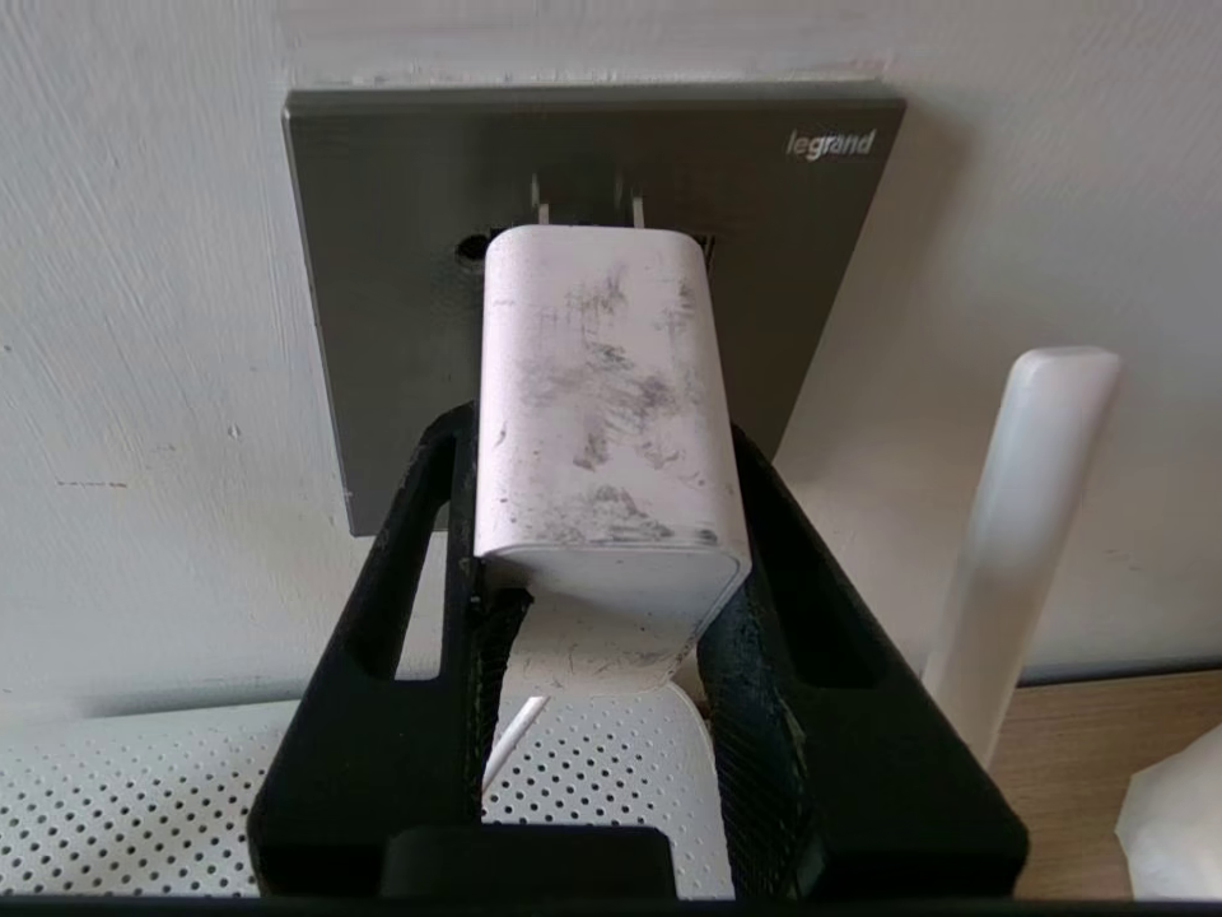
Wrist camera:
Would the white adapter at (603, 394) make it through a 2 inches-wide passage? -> Yes
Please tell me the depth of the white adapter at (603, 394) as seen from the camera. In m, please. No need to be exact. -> 0.10 meters
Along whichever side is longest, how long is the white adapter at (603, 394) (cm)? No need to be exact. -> 5 centimeters
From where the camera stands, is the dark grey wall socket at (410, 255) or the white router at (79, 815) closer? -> The dark grey wall socket
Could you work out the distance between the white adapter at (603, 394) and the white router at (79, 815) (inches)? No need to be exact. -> 7 inches
